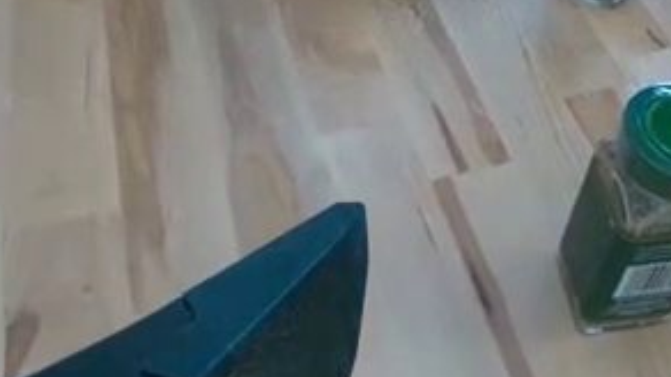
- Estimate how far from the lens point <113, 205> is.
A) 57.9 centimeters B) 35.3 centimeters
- B
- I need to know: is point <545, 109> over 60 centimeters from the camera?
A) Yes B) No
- B
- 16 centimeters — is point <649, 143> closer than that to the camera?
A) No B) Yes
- A
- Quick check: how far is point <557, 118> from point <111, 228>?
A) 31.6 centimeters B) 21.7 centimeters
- B
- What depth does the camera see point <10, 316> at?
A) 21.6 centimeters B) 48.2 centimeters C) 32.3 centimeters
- C
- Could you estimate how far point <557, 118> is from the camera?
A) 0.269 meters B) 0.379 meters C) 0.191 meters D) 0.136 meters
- B
